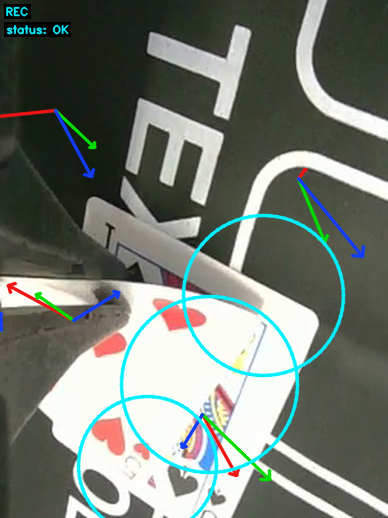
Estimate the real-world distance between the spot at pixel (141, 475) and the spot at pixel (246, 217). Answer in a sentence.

Measured point to point, the spot at pixel (141, 475) and the spot at pixel (246, 217) are 3.3 in apart.

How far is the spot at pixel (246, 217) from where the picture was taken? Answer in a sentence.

From where the picture was taken, the spot at pixel (246, 217) is about 5.0 in away.

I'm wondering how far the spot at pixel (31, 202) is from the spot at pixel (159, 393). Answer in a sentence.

Taking depth into account, the spot at pixel (159, 393) and the spot at pixel (31, 202) are 3.0 in apart.

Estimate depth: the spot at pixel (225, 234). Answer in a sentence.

The depth of the spot at pixel (225, 234) is 5.1 in.

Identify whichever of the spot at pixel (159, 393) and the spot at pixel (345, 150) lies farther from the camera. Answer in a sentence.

Looking at the spot at pixel (159, 393) and the spot at pixel (345, 150), the one further back is the spot at pixel (159, 393).

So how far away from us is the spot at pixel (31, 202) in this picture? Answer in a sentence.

The distance between the lens and the spot at pixel (31, 202) is 3.4 in.

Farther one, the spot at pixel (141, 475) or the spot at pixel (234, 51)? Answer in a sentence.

Of the spot at pixel (141, 475) and the spot at pixel (234, 51), the one with the larger depth is the spot at pixel (141, 475).

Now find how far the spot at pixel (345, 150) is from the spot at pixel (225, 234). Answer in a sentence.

Measured point to point, the spot at pixel (225, 234) and the spot at pixel (345, 150) are 1.3 in apart.

